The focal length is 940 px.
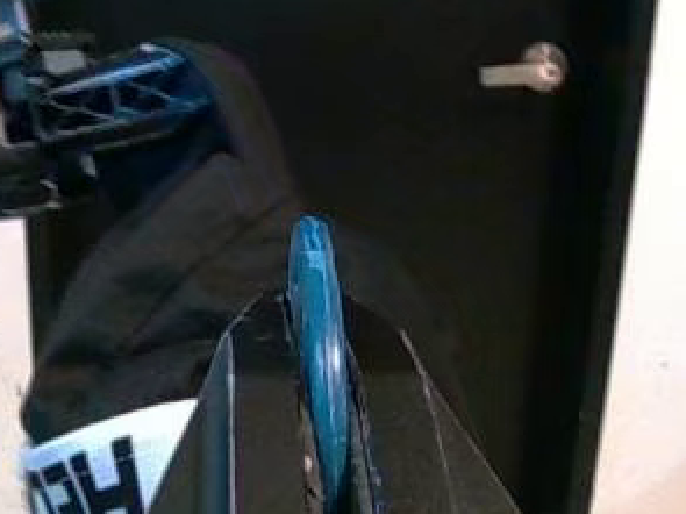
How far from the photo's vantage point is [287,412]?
8.1cm

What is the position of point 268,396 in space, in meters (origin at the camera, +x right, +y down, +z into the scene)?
(-0.007, 0.012, 0.083)

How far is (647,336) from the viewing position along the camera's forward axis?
126.8cm

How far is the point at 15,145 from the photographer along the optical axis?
32.4 centimetres

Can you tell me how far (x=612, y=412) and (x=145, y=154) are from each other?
42.75 inches

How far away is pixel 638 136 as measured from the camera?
3.892 ft

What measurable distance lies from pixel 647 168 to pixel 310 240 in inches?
46.13

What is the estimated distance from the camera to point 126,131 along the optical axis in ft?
1.045

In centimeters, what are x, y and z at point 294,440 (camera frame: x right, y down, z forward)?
(-0.4, 1.5, 7.9)

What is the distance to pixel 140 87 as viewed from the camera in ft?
1.042

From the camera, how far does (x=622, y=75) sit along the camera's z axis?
3.825 ft

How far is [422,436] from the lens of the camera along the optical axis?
0.269 feet

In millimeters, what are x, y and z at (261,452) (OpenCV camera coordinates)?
(-7, 16, 78)

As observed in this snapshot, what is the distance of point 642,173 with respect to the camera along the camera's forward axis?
120.8cm

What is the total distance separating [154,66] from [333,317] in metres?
0.247
